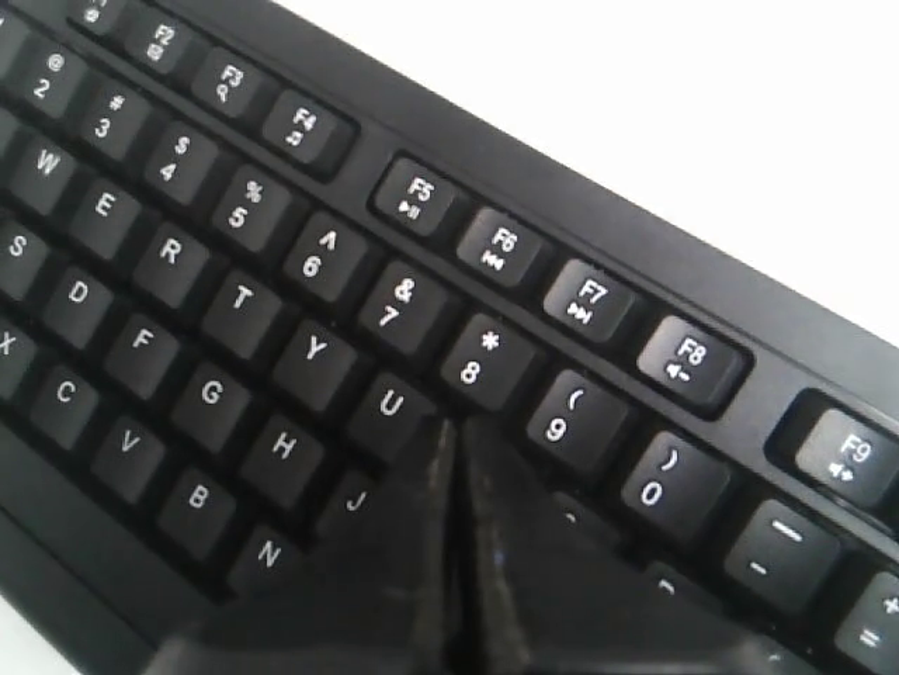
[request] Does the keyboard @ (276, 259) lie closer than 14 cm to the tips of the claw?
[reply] yes
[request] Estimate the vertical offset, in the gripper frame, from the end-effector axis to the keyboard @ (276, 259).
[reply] 3.4 cm up
